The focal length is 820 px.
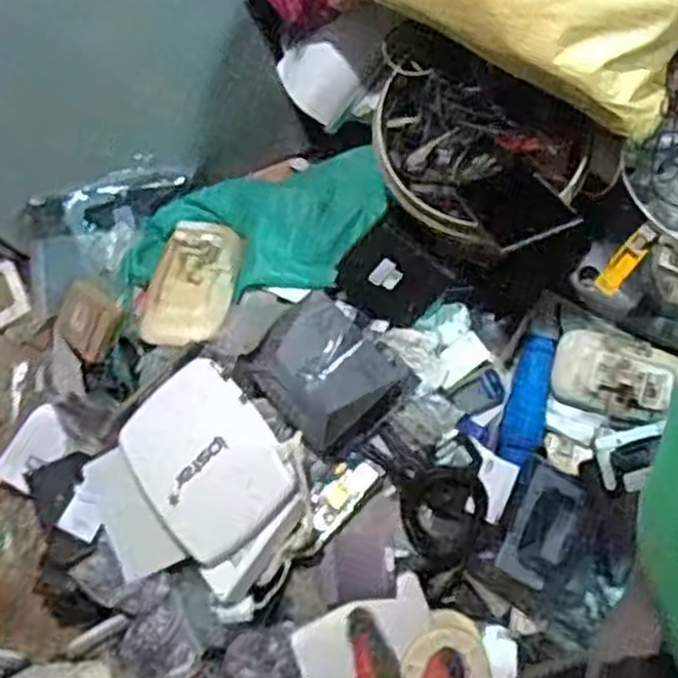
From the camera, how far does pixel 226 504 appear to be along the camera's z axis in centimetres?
120.9

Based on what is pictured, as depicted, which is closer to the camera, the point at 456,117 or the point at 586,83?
the point at 586,83

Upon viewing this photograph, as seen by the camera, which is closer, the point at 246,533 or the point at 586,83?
the point at 586,83

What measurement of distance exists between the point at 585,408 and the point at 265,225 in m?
0.581

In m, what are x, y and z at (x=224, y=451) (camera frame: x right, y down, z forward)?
(-0.137, 0.139, 1.197)

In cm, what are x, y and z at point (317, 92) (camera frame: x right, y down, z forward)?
(-3.1, -39.1, 128.9)

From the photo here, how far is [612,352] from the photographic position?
125.0 centimetres

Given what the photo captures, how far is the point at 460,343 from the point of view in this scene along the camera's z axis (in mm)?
1298

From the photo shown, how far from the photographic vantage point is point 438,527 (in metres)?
1.239

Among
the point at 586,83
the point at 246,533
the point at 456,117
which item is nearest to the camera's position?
the point at 586,83

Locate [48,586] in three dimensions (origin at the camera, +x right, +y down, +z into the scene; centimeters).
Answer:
(-38.0, 32.6, 135.1)

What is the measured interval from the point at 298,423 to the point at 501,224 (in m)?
0.400

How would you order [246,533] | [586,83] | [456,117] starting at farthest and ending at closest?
[246,533]
[456,117]
[586,83]

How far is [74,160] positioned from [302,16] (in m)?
0.439

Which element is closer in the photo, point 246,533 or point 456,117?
point 456,117

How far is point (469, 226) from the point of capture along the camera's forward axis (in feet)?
3.564

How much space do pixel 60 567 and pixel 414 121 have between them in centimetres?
80.4

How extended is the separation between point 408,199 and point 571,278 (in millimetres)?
358

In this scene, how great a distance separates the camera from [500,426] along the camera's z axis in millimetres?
1289

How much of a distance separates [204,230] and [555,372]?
0.579 meters

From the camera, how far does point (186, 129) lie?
4.641 ft

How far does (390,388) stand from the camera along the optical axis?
125.5cm

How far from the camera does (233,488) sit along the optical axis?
3.946 feet
